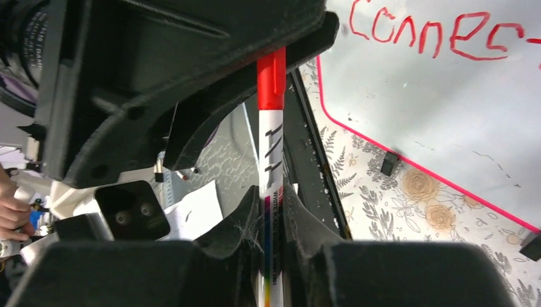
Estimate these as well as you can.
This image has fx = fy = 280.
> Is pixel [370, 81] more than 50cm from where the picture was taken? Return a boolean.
False
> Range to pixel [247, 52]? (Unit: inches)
About 4in.
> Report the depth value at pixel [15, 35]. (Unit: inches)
About 5in.
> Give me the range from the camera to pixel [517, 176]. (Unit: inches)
About 9in.
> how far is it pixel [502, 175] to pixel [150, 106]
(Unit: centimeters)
About 27cm.
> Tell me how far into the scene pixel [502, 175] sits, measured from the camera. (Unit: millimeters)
About 230mm.
